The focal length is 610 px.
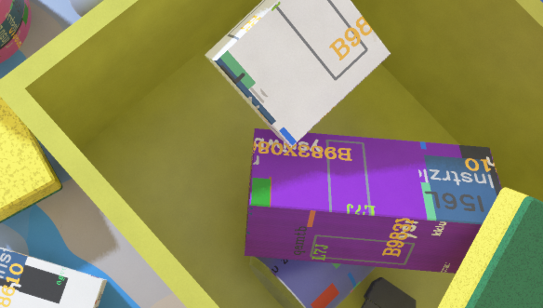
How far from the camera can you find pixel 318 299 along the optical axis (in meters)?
0.409

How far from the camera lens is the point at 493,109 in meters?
0.446

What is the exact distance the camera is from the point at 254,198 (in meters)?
0.352

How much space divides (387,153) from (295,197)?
0.070 m

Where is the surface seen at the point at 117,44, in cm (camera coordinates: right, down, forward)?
(-8.9, -6.3, 34.9)

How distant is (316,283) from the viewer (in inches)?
16.06

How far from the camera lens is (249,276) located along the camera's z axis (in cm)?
46.6

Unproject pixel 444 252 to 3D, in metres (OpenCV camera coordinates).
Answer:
(0.104, 0.059, 0.377)

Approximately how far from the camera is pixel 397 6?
1.458 feet

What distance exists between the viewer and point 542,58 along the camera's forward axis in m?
0.373

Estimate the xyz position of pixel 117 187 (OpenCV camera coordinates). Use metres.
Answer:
(-0.117, 0.026, 0.463)

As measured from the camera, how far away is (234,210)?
1.556ft

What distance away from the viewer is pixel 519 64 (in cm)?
39.2
